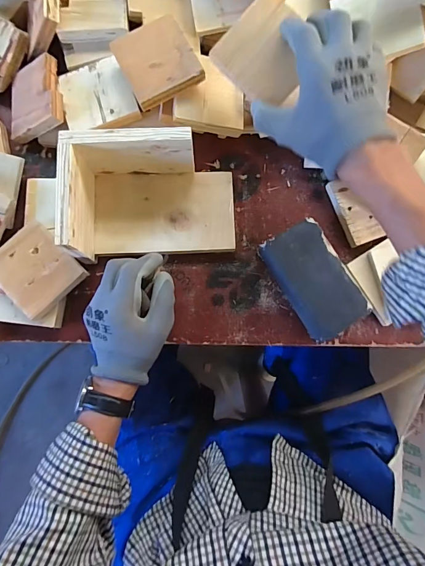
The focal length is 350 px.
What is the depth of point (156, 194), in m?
0.375
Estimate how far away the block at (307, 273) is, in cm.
43.9
